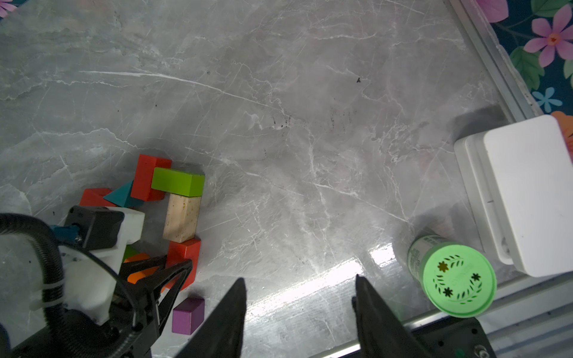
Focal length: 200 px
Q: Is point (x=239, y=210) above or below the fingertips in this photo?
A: above
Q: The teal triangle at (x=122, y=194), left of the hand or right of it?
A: left
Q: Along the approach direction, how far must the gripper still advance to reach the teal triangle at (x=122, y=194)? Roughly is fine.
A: 19 centimetres
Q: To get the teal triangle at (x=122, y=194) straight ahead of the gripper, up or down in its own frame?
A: down
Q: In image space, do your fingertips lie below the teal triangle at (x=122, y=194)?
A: yes
